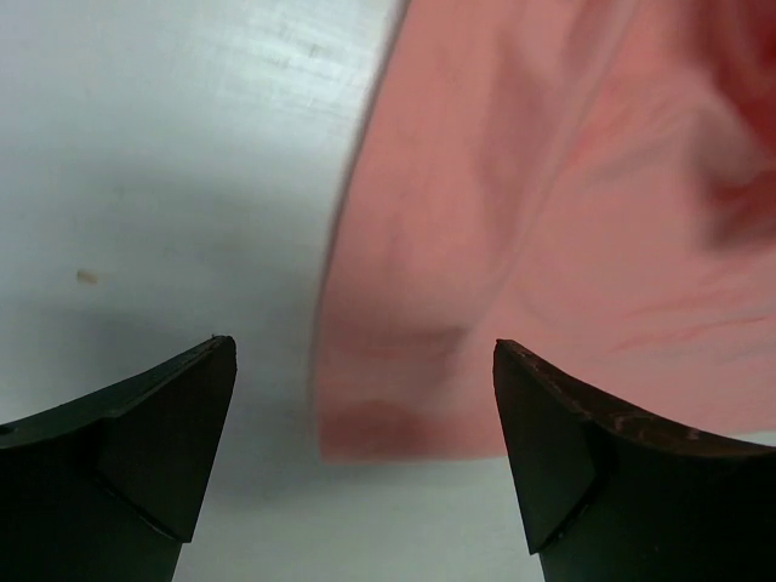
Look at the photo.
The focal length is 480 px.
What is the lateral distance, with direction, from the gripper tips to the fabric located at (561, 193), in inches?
right 2.9 inches
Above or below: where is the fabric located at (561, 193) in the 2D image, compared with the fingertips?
above
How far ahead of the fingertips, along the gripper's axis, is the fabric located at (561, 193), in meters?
0.061 meters
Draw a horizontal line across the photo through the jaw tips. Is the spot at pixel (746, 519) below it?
yes
